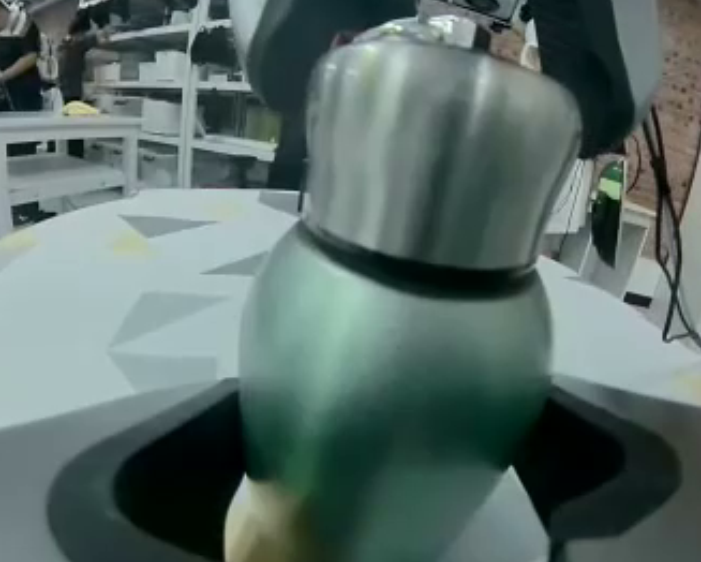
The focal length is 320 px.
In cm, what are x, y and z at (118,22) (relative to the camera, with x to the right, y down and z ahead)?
(-216.6, -219.0, 199.3)

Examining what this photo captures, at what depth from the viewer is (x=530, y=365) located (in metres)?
0.061

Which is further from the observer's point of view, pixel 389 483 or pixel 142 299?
pixel 142 299

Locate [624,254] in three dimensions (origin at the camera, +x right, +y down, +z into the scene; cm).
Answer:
(161.2, -9.7, 153.1)

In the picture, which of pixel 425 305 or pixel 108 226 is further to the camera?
pixel 108 226

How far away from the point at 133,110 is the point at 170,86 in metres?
0.545

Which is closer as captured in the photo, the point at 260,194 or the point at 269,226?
the point at 269,226

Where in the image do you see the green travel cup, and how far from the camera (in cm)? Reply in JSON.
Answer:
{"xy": [389, 408], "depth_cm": 5.6}

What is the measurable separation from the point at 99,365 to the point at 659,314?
277.9cm

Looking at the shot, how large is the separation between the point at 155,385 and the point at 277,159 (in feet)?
5.542

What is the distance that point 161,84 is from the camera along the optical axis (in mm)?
2014

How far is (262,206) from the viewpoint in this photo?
1.339ft

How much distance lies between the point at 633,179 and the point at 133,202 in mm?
2694

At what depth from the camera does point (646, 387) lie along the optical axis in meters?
0.172

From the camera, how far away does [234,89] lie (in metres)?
1.870

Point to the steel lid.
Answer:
(442,164)

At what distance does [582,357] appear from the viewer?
7.99 inches

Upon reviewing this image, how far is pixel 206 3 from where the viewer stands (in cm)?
164.1

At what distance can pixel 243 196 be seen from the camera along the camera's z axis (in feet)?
1.448
